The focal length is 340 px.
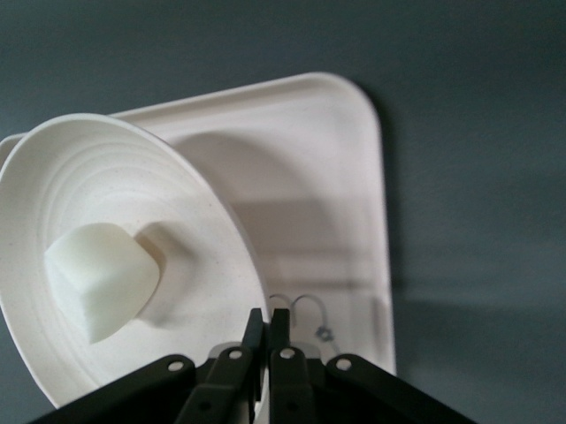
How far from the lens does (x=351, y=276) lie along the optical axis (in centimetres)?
19.7

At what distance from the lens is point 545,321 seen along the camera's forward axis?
0.169m

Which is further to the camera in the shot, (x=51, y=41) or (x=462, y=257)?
(x=51, y=41)

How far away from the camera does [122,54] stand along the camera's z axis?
23.5 cm

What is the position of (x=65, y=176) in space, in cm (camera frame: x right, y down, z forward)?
(-11.3, -1.9, 17.5)

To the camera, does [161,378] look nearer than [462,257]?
Yes

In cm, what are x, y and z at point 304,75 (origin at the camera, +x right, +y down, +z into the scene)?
(1.1, -7.6, 18.7)

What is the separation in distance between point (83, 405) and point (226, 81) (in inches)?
7.06

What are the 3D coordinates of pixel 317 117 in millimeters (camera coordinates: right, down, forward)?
(18, -54, 190)

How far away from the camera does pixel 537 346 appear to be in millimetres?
171

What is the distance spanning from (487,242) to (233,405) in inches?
5.76

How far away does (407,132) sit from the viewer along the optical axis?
17.9 centimetres

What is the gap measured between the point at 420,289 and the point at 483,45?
0.415 feet

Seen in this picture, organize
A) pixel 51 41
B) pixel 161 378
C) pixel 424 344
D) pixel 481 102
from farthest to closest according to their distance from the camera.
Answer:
pixel 51 41 > pixel 424 344 > pixel 481 102 > pixel 161 378

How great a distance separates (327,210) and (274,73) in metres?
0.086

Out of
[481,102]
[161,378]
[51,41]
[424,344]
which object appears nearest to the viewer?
[161,378]

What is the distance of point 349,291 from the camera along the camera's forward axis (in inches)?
7.80

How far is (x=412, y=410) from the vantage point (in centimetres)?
9.0

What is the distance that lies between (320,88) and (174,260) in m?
0.121

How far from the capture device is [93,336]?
16.5cm

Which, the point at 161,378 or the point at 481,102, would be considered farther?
the point at 481,102

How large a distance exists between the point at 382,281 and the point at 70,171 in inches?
6.91

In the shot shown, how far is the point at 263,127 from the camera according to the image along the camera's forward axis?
20.3cm
